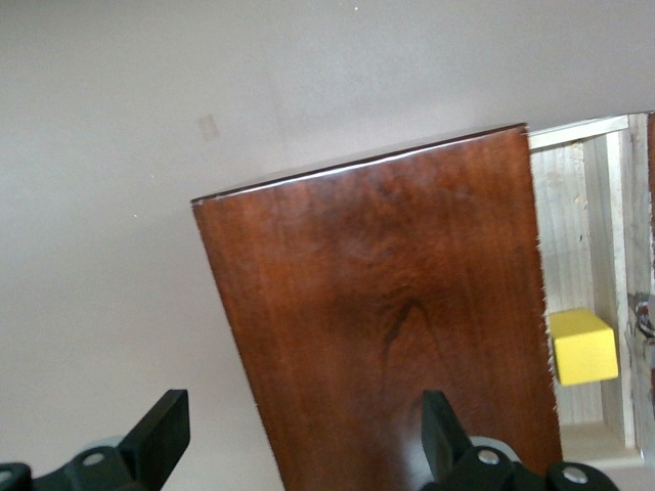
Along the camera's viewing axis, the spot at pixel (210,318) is 58.4 centimeters out.
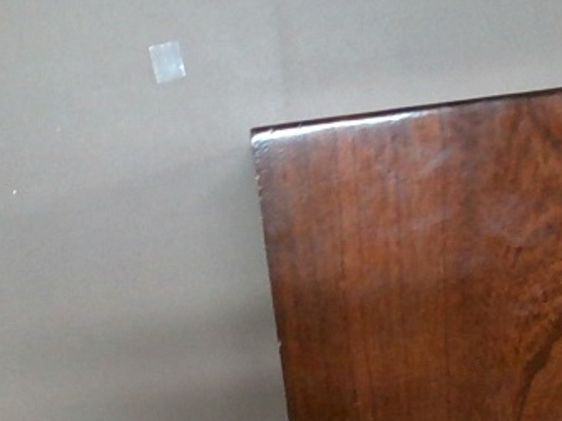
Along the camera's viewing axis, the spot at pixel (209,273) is 54.2 centimeters out.
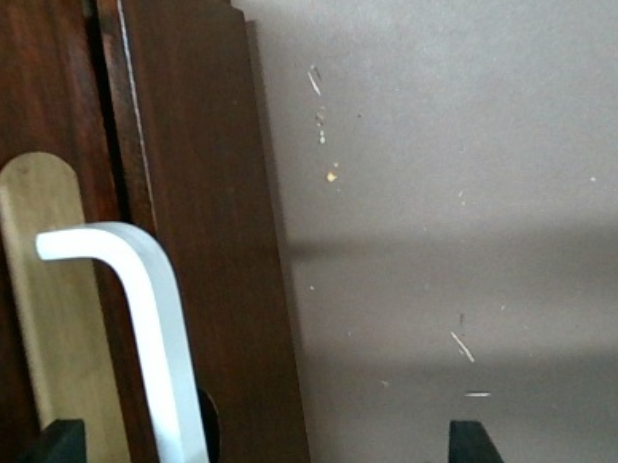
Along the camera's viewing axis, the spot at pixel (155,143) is 20.3 centimeters out.
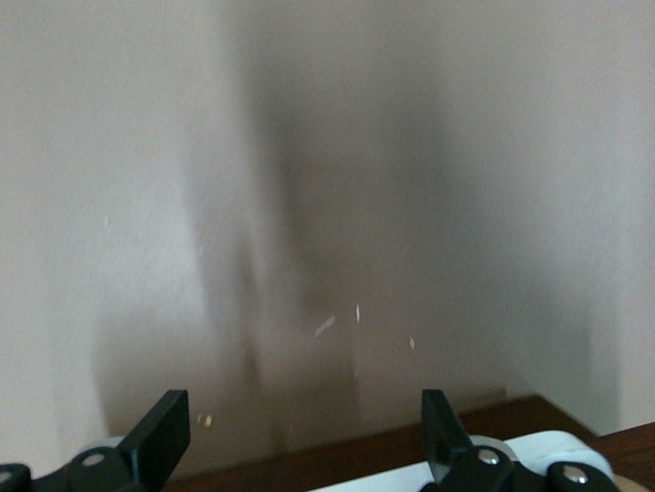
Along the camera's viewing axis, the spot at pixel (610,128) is 29.0 centimeters out.
